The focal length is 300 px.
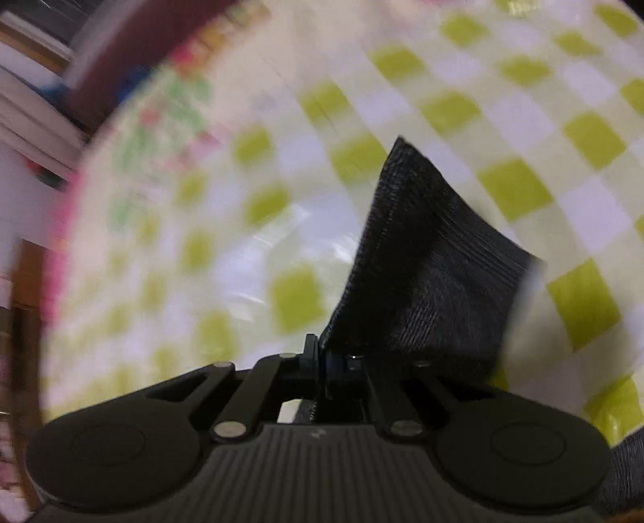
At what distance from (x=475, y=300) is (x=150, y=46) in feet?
6.523

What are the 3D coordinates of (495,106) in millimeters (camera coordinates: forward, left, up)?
(235, -180, 166)

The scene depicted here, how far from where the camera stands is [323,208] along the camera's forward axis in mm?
293

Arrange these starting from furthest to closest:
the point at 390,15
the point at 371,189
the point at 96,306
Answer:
the point at 96,306
the point at 390,15
the point at 371,189

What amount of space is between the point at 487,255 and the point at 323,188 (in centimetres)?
18.5

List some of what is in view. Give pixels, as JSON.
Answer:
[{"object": "pants", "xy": [423, 258]}]

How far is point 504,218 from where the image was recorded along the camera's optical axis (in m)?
0.210

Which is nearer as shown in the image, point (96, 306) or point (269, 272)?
point (269, 272)

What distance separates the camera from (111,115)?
1431 millimetres

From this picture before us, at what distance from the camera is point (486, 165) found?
231 millimetres

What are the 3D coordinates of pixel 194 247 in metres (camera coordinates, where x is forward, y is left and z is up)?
(0.370, 0.161, 0.029)

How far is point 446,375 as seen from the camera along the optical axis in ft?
0.248

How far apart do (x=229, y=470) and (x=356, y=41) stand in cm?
48.0

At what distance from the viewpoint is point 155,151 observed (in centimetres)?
53.1

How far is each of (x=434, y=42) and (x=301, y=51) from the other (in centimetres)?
21.3

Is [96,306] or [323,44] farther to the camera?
[96,306]

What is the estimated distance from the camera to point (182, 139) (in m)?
0.478

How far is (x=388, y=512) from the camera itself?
0.036 m
